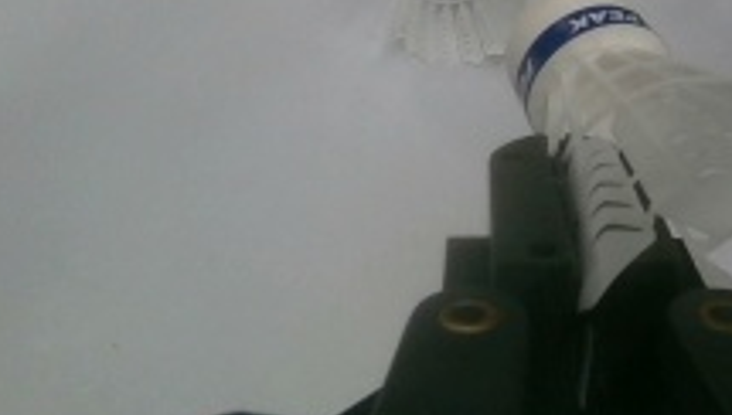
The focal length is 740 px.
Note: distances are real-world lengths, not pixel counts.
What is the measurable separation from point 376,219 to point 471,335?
25.3cm

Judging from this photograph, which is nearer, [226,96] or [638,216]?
[638,216]

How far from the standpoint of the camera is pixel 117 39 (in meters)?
0.320

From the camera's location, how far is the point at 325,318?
1.005 ft

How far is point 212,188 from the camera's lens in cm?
31.2

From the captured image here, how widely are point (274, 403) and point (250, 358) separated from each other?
0.019m

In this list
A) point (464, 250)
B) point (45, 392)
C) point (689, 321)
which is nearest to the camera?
point (689, 321)

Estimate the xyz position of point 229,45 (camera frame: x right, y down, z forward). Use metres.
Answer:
(-0.058, -0.071, 0.330)

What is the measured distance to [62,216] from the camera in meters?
0.297

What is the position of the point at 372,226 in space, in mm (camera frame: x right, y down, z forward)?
(4, 8, 321)

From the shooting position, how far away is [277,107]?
12.86 inches

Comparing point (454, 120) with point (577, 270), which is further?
point (454, 120)

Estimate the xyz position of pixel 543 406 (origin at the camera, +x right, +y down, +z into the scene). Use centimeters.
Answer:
(1.9, 2.1, 7.9)

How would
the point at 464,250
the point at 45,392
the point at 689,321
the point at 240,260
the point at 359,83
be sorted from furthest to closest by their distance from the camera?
the point at 359,83
the point at 240,260
the point at 45,392
the point at 464,250
the point at 689,321

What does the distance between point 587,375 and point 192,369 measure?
23.2cm

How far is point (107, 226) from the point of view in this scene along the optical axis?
0.299m

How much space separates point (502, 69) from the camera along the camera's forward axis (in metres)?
0.356

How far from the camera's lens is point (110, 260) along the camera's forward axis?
297mm

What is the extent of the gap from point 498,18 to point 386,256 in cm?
13.3

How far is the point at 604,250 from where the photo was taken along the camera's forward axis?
81 mm

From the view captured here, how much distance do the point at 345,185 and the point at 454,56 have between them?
0.283 ft

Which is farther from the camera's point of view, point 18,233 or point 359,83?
point 359,83
